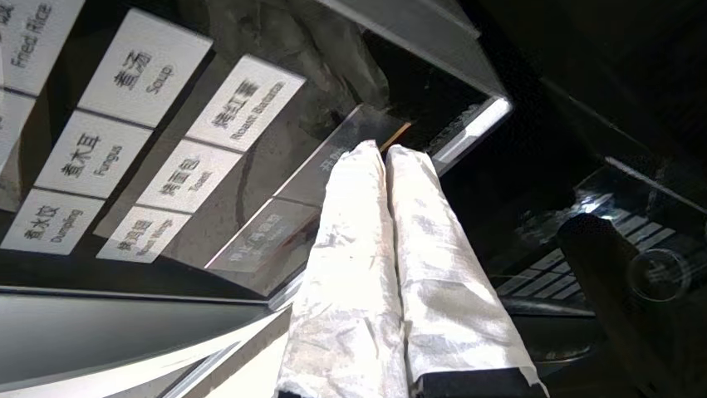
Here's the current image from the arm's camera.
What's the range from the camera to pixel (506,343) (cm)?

About 8.1 cm.

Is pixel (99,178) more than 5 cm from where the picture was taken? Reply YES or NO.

YES.

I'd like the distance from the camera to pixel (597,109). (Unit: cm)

About 14.9 cm.

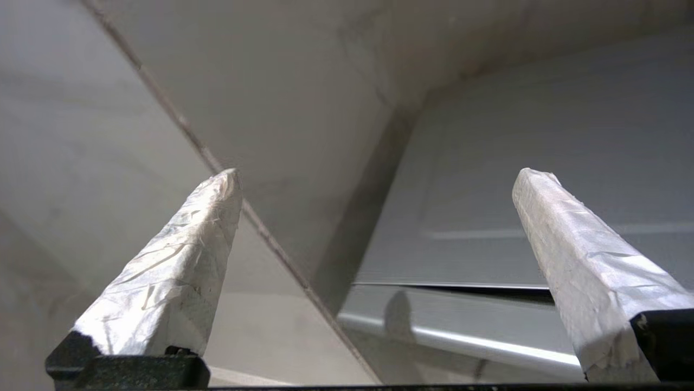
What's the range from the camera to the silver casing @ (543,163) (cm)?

About 26.3 cm.

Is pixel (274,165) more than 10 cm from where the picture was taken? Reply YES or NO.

YES.

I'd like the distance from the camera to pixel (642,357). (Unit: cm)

About 6.2 cm.

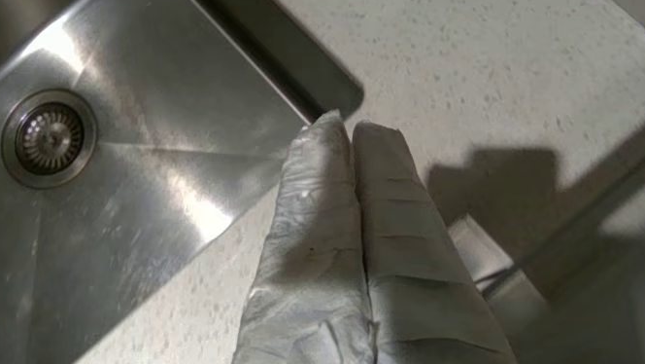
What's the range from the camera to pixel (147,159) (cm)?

About 52.0 cm.

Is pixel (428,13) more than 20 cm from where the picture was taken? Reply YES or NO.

YES.

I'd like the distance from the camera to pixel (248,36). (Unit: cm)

About 51.7 cm.

